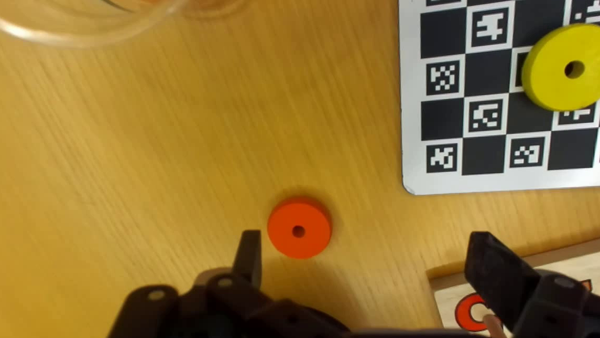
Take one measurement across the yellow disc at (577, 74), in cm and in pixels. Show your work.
Physical size ≈ 3.7 cm
Edge pixels: (548, 34), (596, 101)
Size in the image = √((596 − 548)² + (101 − 34)²) = 82 px
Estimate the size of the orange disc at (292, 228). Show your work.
Physical size ≈ 3.6 cm
Edge pixels: (268, 228), (331, 228)
Size in the image = 331 − 268 = 63 px
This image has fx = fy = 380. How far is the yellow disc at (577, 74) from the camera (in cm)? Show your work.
Depth = focal length × physical size / size in the image = 380 × 3.7 / 82 = 17.1 cm
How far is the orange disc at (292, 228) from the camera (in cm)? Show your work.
Depth = focal length × physical size / size in the image = 380 × 3.6 / 63 = 21.7 cm
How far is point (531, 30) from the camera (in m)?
0.173
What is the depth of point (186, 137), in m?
0.216
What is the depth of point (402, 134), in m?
0.198
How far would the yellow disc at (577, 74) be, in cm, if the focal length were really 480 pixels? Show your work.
Depth = focal length × physical size / size in the image = 480 × 3.7 / 82 = 21.7 cm
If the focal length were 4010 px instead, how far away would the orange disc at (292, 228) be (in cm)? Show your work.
Depth = focal length × physical size / size in the image = 4010 × 3.6 / 63 = 229.1 cm
